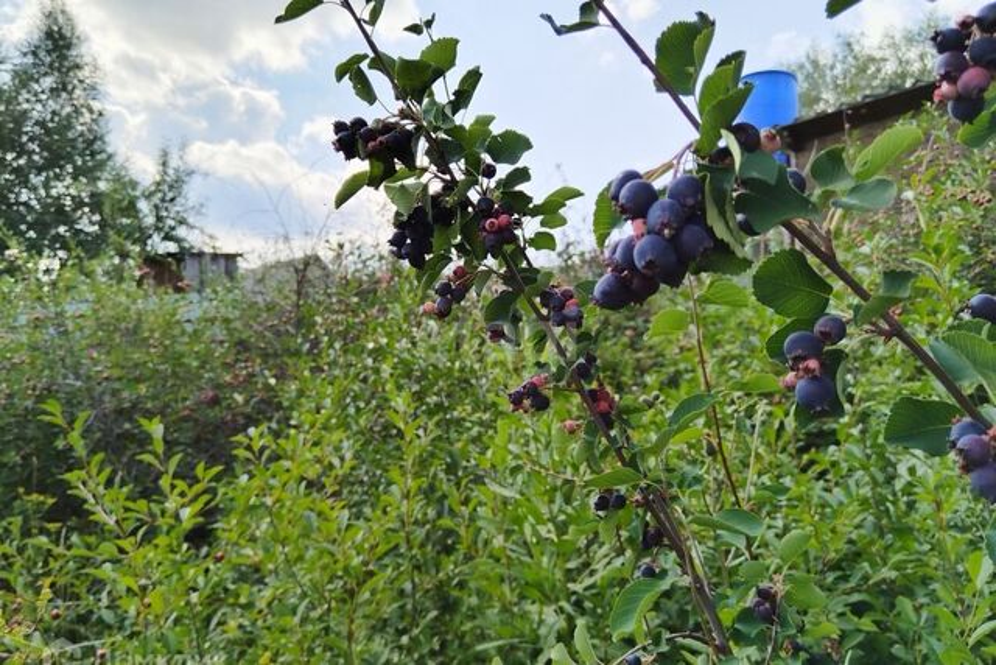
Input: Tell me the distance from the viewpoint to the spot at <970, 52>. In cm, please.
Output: approx. 42.9 centimetres
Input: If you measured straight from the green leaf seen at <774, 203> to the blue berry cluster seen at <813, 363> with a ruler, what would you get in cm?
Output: approx. 7.5 centimetres
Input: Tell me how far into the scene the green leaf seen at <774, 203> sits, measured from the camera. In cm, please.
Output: approx. 42.4 centimetres
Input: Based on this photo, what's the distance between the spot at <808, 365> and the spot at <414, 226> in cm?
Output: approx. 21.7 centimetres
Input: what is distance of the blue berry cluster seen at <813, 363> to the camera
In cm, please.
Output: approx. 44.1 centimetres
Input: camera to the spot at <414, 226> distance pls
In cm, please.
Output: approx. 53.1 centimetres
